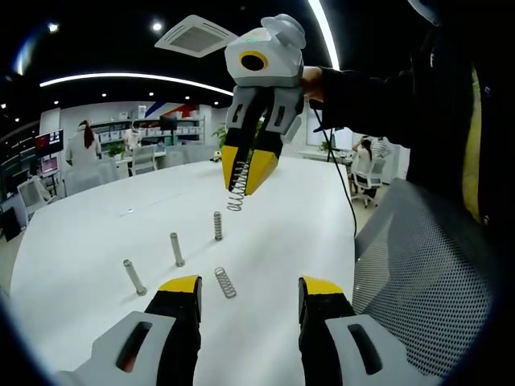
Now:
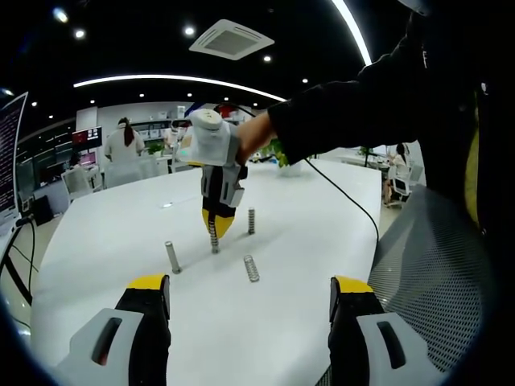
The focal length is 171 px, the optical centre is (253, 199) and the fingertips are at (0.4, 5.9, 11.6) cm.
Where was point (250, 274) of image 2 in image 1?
[225, 289]
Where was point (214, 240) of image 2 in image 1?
[177, 250]
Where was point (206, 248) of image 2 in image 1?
[170, 261]
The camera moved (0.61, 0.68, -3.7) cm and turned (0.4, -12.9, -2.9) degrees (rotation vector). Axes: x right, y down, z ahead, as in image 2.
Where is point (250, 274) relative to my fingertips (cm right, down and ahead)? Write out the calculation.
Same point in image 1: (225, 289)
Lens distortion: too large to triangulate
Estimated depth ~ 24.7 cm
Right of the camera ~ -0.5 cm
Down from the camera ~ 11.7 cm
Offset = (right, down, depth) - fingertips = (-0.5, 11.7, 24.7) - (0.4, 5.9, 11.6) = (-0.9, 5.8, 13.1) cm
Between the fingers? no
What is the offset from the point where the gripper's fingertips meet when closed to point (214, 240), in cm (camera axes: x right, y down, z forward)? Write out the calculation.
Same point in image 1: (177, 250)
Lens distortion: small
With the camera's turn undone = (177, 250) rotated by (-0.4, 12.9, 2.9) degrees = (217, 245)
Disparity in y = 245 - 240 = 5 px, too small to triangulate
Estimated depth ~ 29.6 cm
Right of the camera ~ -7.1 cm
Down from the camera ~ 7.3 cm
Offset = (right, down, depth) - fingertips = (-7.1, 7.3, 29.6) - (0.4, 5.9, 11.6) = (-7.5, 1.4, 18.0) cm
Between the fingers? no
